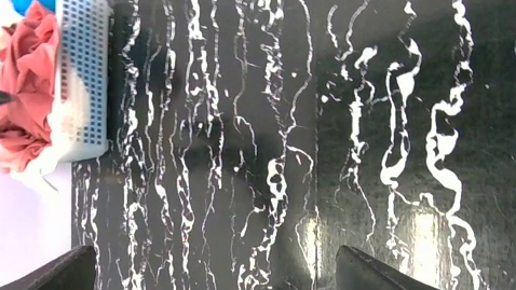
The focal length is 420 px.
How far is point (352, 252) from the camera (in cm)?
13.6
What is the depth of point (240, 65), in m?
0.497
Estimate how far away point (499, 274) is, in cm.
29.8
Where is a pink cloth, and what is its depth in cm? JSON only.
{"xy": [28, 43], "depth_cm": 67.4}
